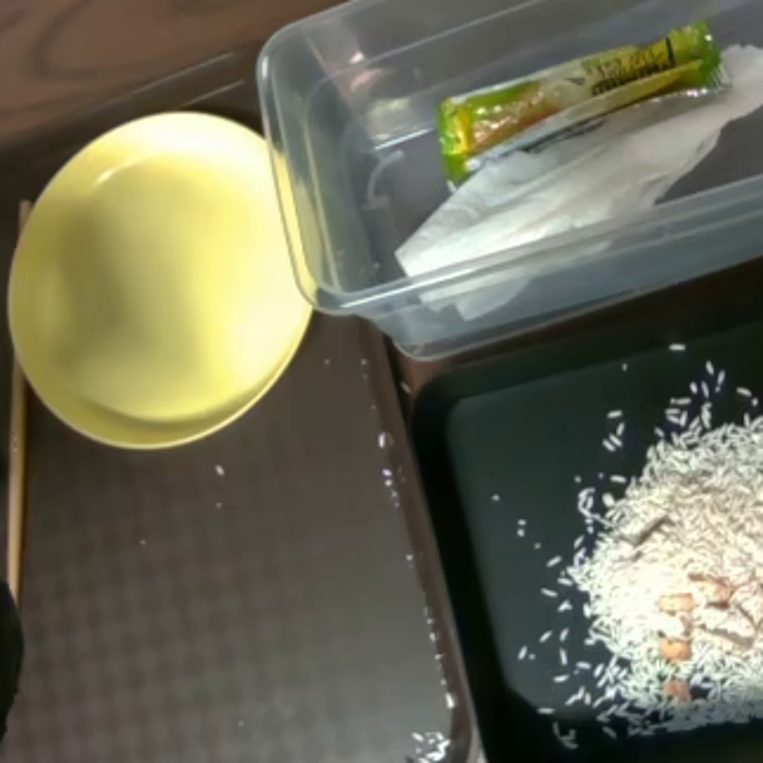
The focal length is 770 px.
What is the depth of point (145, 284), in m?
0.435
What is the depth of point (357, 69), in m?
0.371
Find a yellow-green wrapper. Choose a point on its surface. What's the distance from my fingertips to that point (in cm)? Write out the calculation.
Where the fingertips would meet: pixel (386, 649), depth ≈ 9.5 cm
Yellow-green wrapper: pixel (591, 86), depth ≈ 36.2 cm
Forward = object depth - fingertip depth = 36.2 - 9.5 = 26.7 cm
Right of the fingertips ≈ 9.7 cm
Down from the fingertips ≈ -16.8 cm
Total distance = √(forward² + right² + down²) = √(26.7² + 9.7² + (-16.8)²) = 33.0 cm
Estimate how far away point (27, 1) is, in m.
0.491
